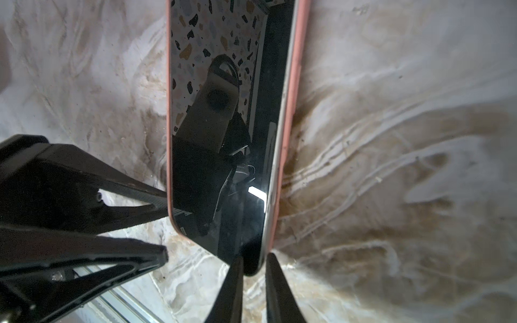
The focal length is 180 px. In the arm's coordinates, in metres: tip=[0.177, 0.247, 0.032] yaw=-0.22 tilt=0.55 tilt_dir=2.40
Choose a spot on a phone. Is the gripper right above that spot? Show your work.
Phone: at (236, 43)
Spot straight below the gripper: (256, 259)
Gap right in the picture ~ -0.013 m
Gap up in the picture ~ 0.102 m
Picture right, in the arm's axes = (cos(yaw), sin(yaw)) = (cos(-0.22), sin(-0.22)) = (0.976, -0.218)
Picture up, in the arm's axes = (-sin(yaw), cos(yaw)) = (0.218, 0.976)
Move = gap right * picture right + gap up * picture up = -0.013 * (0.976, -0.218) + 0.102 * (0.218, 0.976) = (0.010, 0.102) m
Target = tip + move = (0.177, 0.247) + (0.010, 0.102) = (0.187, 0.349) m
Length of the move = sqrt(0.010**2 + 0.102**2) = 0.102 m
Lined up (within 0.02 m)? 0.102 >= 0.02, so no
